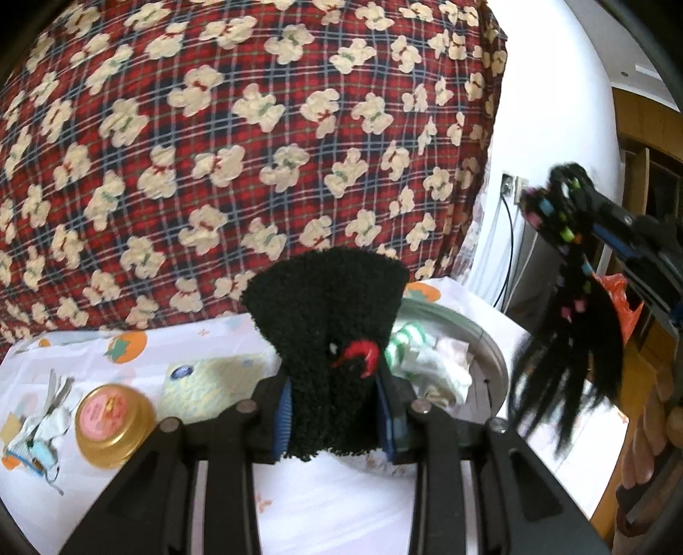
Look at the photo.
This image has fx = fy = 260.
Input: Tell me how far into the scene the bear-print cloth located at (256,128) sits, measured from the camera. In cm, please. Round it.
Output: 30 cm.
Input: Is the metal bowl located at (491,341) further away from the camera than the tabletop located at (324,503)?
Output: Yes.
Input: Who's farther from the camera here, the point at (224,314) or the black sock located at (328,341)?
Output: The point at (224,314).
